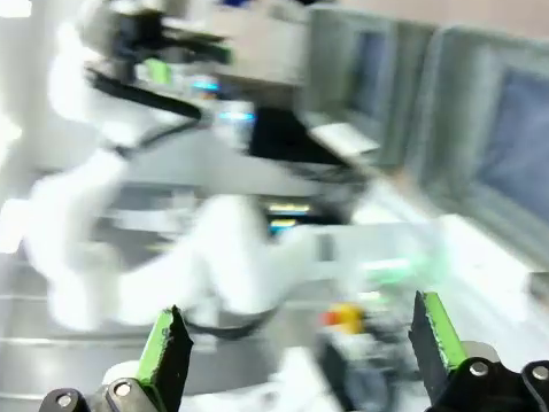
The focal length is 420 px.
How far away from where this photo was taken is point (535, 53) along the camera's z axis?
0.37 m

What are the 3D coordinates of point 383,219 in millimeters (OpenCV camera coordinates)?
(238, 30, 898)

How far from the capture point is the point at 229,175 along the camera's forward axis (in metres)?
4.69

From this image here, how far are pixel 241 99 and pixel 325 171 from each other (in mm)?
620

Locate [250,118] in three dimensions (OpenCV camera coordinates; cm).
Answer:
(-9.7, -35.6, 168.1)

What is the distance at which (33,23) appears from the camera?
382.2 centimetres

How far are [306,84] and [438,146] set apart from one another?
37.4 centimetres

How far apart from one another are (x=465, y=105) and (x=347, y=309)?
2.025 feet

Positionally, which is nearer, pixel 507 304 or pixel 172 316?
pixel 172 316

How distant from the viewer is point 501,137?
0.46 m

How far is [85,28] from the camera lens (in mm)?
488

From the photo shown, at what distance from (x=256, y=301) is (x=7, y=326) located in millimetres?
3241

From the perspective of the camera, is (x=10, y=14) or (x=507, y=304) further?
(x=10, y=14)

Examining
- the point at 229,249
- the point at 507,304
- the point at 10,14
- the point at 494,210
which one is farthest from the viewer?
the point at 10,14

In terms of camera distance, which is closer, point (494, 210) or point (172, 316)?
point (172, 316)

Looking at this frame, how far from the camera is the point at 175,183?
15.931 feet

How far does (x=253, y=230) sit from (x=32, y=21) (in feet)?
14.95

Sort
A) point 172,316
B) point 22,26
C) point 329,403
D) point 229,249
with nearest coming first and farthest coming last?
1. point 172,316
2. point 229,249
3. point 329,403
4. point 22,26

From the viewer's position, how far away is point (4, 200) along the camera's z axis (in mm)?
3342

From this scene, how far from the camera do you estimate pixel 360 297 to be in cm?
86.8

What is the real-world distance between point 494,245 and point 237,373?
318.3 centimetres

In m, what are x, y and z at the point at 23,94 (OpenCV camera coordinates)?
(-2.696, -1.196, 3.818)

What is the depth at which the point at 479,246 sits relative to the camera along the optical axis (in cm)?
40.5
